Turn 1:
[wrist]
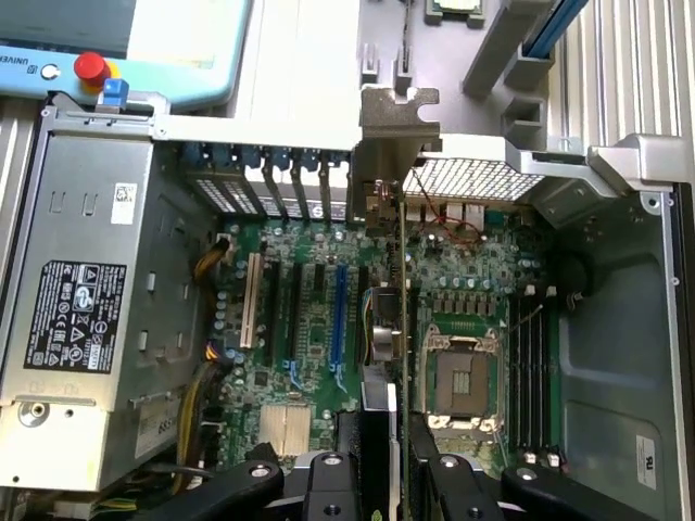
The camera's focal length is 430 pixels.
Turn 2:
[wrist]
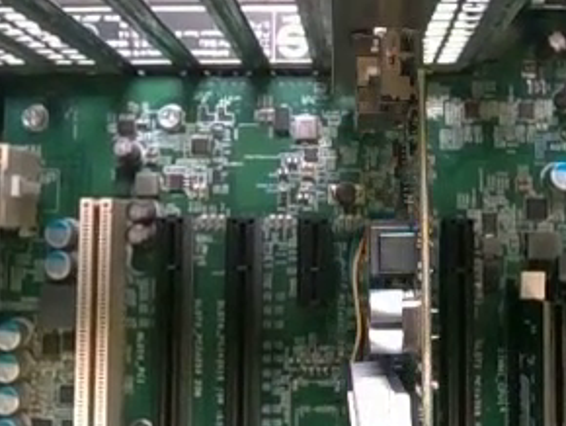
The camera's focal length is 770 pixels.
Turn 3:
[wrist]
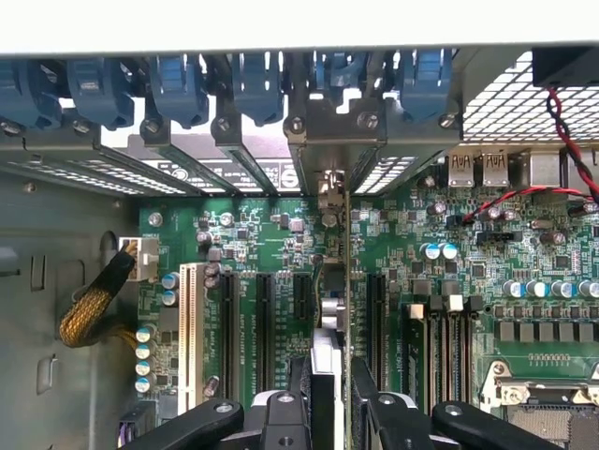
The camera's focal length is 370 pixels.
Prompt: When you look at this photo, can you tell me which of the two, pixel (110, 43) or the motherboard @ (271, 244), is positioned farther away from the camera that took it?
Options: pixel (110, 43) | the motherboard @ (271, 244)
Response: the motherboard @ (271, 244)

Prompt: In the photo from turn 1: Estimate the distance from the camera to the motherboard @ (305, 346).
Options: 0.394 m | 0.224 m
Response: 0.394 m

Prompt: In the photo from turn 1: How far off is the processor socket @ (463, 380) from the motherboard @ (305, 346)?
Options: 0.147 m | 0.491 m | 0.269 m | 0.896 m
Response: 0.147 m

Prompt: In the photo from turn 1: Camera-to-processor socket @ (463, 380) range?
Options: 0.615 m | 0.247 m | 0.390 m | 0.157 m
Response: 0.390 m

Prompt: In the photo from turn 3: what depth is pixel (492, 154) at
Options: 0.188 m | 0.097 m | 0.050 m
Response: 0.188 m

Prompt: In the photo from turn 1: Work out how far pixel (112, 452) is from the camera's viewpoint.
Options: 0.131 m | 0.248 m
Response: 0.248 m

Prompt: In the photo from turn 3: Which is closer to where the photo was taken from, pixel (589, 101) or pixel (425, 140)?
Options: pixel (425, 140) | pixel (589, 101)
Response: pixel (425, 140)

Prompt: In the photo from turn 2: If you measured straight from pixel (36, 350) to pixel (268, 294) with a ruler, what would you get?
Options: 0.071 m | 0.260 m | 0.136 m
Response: 0.071 m

